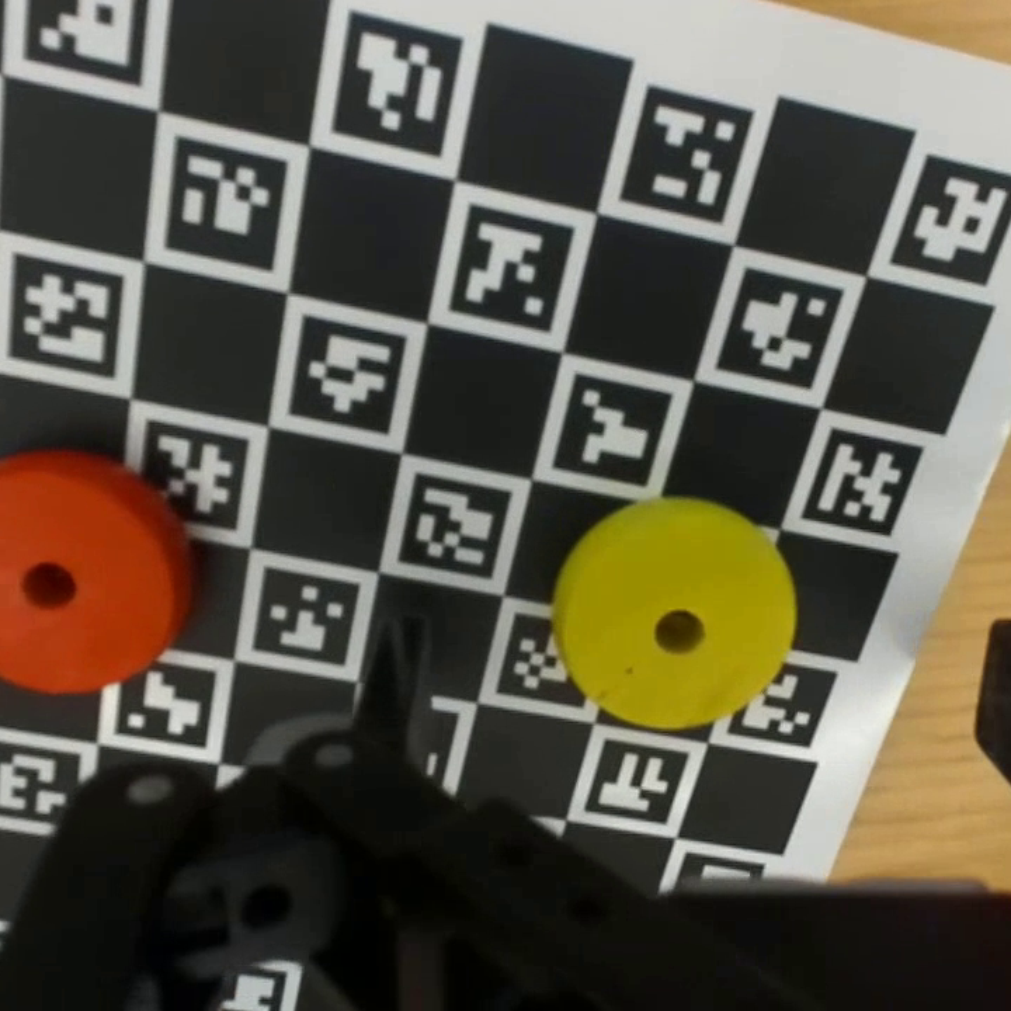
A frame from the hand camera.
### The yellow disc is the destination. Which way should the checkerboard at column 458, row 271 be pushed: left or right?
right

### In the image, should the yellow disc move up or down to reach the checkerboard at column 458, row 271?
up

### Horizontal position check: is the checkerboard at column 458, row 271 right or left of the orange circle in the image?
right

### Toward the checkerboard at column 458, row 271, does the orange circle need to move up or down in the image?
up

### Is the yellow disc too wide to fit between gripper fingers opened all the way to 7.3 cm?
nope

